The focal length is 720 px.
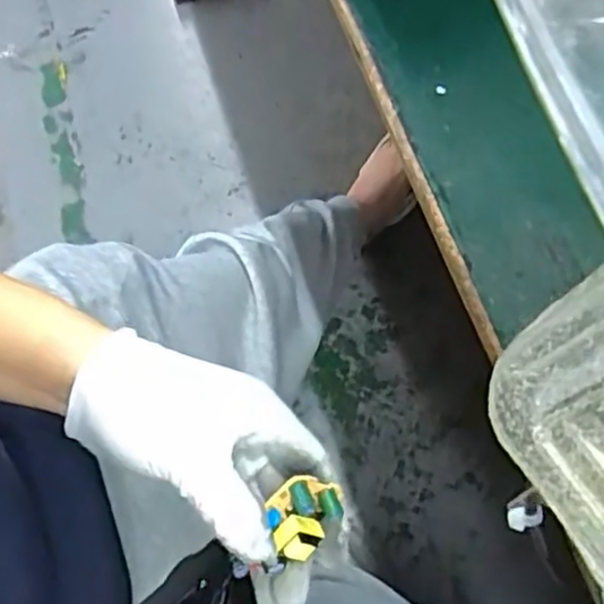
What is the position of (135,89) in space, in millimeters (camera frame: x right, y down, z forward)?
(-286, -365, 1219)

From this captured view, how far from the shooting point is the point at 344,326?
1061 millimetres

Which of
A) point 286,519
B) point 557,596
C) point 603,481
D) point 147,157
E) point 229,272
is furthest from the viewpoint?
point 147,157

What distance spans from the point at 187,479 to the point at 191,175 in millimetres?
885

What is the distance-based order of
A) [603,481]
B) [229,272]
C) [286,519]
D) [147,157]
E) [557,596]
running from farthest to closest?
[147,157]
[557,596]
[229,272]
[286,519]
[603,481]

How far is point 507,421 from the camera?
15.5 centimetres

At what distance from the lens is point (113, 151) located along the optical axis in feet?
3.92

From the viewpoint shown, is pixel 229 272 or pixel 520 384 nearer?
pixel 520 384

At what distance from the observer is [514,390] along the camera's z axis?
0.15 m

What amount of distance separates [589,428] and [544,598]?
0.89 meters

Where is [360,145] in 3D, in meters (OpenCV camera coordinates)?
(0.097, -0.259, 1.169)

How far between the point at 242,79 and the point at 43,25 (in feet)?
1.24

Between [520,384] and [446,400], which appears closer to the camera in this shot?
[520,384]

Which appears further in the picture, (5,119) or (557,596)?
(5,119)

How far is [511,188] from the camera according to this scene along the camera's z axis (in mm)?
329

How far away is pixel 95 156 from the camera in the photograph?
1206mm

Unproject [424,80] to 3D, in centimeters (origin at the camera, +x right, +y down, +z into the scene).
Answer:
(6.3, -11.3, 35.6)

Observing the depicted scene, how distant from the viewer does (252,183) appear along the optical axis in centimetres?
112.6

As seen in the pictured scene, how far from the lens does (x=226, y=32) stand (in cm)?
129.1

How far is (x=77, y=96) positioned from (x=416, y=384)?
75.0 cm

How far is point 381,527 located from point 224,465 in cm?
69.7

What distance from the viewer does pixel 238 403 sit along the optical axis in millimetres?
346

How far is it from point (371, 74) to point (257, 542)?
22.7cm
